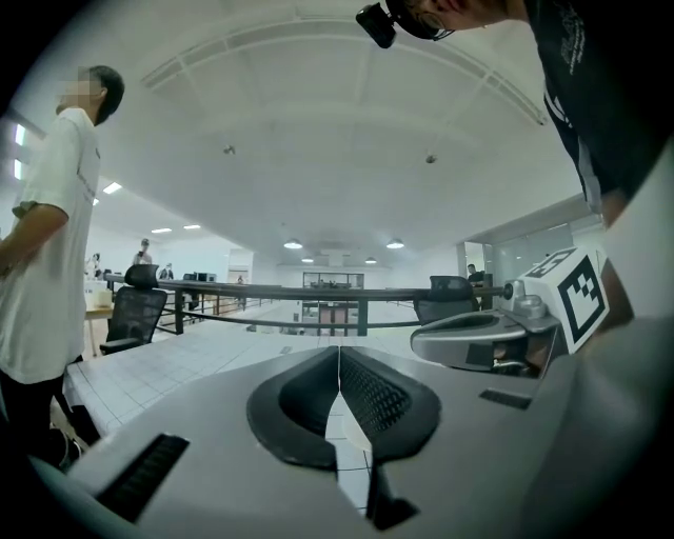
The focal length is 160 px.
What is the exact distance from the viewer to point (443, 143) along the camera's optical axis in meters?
1.87

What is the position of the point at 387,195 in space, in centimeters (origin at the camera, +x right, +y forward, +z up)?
(115.6, 351.7, 177.3)

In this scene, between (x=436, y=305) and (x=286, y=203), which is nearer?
(x=436, y=305)

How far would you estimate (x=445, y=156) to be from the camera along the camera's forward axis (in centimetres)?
207.4

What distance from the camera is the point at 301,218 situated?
4.69 meters

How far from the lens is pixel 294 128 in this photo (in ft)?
6.92

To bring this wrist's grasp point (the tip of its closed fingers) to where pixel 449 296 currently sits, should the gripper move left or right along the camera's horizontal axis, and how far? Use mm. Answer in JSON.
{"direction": "right", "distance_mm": 707}

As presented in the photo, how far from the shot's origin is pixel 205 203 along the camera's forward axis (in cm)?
260.7

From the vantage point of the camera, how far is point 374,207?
404.4 cm

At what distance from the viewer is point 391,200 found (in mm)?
3663

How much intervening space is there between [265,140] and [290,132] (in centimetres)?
48.9

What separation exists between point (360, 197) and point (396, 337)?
11.899 feet

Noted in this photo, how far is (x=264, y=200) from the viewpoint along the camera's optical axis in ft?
12.69

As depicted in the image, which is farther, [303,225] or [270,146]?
[303,225]

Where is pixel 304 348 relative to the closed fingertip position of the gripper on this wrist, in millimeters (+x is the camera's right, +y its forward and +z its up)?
(-157, 544, -301)

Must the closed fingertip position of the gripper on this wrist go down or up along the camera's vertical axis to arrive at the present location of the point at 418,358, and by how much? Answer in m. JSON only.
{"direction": "down", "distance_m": 0.305}

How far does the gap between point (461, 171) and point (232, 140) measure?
425.5cm

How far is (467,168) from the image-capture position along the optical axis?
7.029ft

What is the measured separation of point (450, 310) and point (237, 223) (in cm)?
478.4

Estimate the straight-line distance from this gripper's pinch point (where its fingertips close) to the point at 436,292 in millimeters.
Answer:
1009

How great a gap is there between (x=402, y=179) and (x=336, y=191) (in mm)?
1530

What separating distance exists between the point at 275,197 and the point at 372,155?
8.438 feet

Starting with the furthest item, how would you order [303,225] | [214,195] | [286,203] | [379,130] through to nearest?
[303,225], [286,203], [214,195], [379,130]

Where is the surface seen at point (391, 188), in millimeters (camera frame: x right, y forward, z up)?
(1197, 3303, 1833)

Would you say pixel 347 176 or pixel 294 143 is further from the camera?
pixel 347 176

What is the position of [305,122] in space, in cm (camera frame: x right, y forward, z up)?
(-53.0, 201.3, 238.6)

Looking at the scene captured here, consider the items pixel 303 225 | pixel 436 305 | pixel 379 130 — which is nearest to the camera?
pixel 436 305
